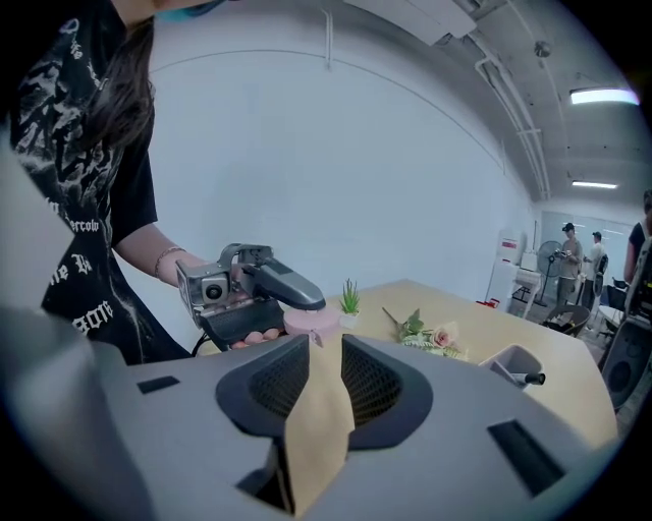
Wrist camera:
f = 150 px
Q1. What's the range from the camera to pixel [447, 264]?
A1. 41.5 inches

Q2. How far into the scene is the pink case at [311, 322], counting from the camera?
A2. 5.0 inches

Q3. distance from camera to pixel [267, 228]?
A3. 26.3 inches

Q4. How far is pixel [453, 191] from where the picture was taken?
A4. 37.5 inches

